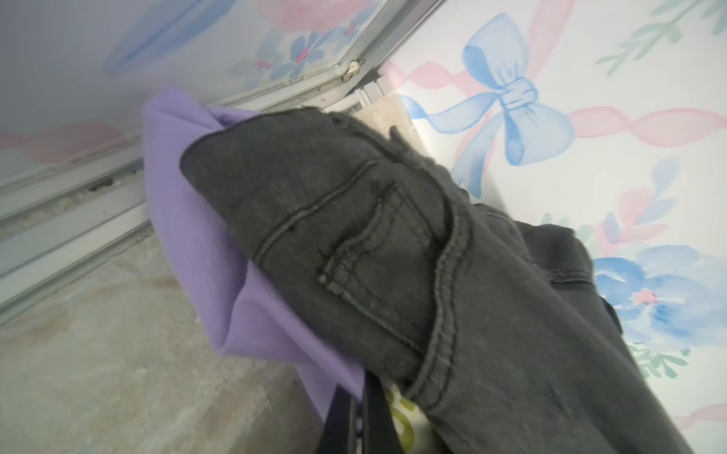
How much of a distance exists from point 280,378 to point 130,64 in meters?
0.168

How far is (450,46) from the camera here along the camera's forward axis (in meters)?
0.264

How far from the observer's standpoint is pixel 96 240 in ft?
0.393

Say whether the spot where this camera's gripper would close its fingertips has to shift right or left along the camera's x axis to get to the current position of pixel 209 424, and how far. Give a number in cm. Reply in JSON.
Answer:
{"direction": "left", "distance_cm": 7.2}

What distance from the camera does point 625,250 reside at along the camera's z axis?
0.925ft

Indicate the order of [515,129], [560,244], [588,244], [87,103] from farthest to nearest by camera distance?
1. [588,244]
2. [515,129]
3. [560,244]
4. [87,103]

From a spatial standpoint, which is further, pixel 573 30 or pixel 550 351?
pixel 573 30

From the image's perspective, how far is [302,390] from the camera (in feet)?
0.509

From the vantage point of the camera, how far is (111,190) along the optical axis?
156 millimetres

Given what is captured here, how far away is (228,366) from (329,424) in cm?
9.4

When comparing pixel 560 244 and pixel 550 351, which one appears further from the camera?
pixel 560 244

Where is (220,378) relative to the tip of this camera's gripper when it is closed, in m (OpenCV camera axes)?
(-0.070, 0.020, 0.036)

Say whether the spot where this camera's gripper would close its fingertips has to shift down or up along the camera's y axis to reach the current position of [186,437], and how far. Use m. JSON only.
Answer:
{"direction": "down", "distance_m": 0.038}

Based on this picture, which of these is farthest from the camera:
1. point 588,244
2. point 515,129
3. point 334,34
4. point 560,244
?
point 588,244

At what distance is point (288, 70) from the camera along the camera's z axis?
0.238 metres

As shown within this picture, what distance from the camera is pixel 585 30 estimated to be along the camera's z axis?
210 mm

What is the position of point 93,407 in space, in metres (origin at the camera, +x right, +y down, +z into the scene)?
(-0.107, 0.066, 0.102)

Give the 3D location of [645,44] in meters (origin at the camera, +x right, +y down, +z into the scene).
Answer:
(0.224, -0.137, 0.199)

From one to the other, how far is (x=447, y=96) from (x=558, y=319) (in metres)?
0.256

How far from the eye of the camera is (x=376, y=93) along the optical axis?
28.5cm

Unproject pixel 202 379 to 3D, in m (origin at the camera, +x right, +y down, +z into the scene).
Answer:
(-0.077, 0.069, 0.126)

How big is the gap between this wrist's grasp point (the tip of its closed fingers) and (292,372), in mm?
77

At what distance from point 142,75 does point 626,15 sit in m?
0.332

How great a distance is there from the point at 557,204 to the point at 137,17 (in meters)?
0.374

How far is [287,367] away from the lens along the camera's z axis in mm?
153

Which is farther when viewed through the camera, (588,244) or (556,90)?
(588,244)

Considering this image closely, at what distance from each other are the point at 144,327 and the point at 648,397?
227 mm
